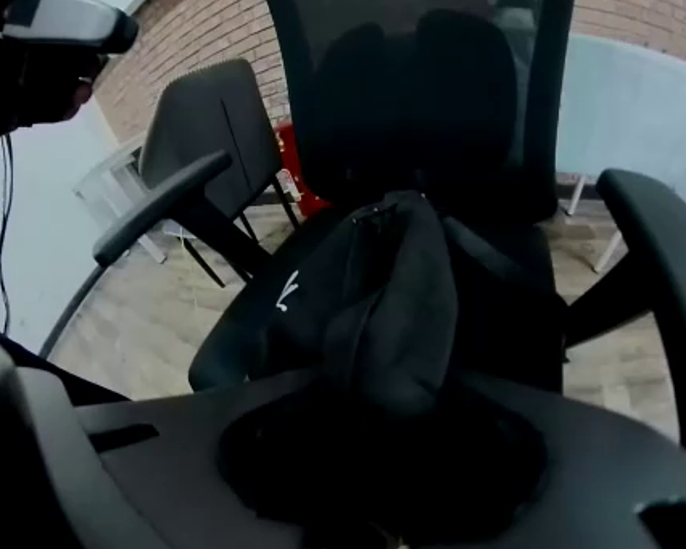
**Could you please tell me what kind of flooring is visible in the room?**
Light wood-look flooring

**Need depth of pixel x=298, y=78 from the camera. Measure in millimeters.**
Close to 338 millimeters.

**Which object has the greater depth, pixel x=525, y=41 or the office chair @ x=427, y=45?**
The more distant is the office chair @ x=427, y=45.

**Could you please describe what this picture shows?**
A black bag with a small white logo rests on a black office chair with armrests, with another dark chair, a red object and a brick wall behind it.

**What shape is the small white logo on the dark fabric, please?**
Roughly like a tick or check mark

